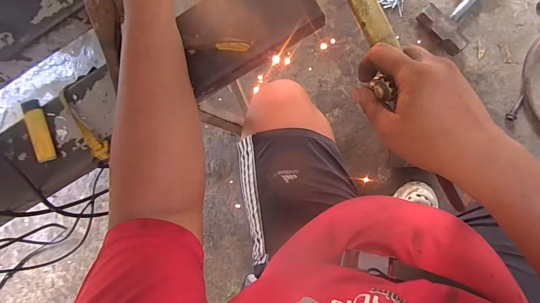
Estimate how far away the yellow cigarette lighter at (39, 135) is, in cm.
40.7
